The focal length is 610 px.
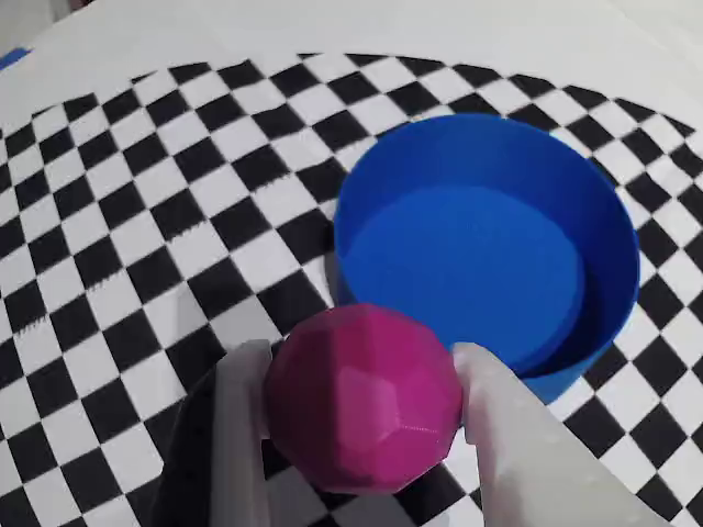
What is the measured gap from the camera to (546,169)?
0.733 feet

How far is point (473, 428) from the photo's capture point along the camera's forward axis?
0.099m

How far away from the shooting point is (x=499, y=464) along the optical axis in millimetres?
83

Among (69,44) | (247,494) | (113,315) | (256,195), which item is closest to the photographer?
(247,494)

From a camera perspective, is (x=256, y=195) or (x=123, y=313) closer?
(x=123, y=313)

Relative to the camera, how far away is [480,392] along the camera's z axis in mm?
102

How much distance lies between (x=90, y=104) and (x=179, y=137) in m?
0.066

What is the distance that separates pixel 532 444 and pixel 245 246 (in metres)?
0.165

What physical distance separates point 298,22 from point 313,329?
24.3 centimetres

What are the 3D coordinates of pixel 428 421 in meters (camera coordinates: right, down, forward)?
(0.006, 0.027, 0.097)

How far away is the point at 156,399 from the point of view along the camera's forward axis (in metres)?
0.192

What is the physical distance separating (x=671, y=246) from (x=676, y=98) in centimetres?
10.8

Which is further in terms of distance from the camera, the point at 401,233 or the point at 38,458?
the point at 401,233

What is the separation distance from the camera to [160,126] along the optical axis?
0.846 ft

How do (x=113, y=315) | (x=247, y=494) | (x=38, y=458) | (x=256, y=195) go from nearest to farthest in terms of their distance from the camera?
1. (x=247, y=494)
2. (x=38, y=458)
3. (x=113, y=315)
4. (x=256, y=195)

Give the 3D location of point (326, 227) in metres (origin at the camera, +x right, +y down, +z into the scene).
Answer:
(-0.026, -0.012, 0.232)

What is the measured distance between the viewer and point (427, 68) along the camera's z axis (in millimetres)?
287

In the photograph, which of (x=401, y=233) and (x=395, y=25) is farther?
(x=395, y=25)

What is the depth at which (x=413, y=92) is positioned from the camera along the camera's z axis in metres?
0.277

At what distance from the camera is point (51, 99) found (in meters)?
0.268

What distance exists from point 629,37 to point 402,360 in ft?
0.997

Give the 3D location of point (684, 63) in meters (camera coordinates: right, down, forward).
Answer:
(0.180, -0.122, 0.315)

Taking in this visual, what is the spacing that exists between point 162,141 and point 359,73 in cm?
10.1
